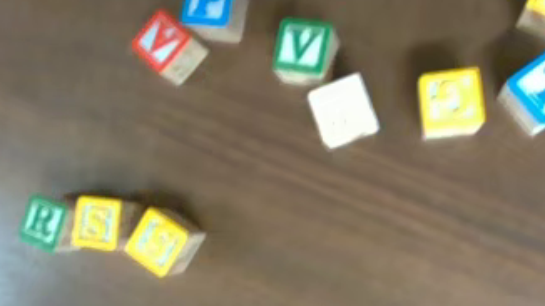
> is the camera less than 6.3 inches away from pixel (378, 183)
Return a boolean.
False
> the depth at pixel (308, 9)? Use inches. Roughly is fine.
14 inches.
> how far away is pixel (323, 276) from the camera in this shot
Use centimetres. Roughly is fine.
32 centimetres.
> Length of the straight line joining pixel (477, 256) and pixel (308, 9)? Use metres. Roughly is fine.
0.18 metres.
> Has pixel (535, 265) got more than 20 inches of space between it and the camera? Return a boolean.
False
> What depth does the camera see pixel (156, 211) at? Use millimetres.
327 millimetres.
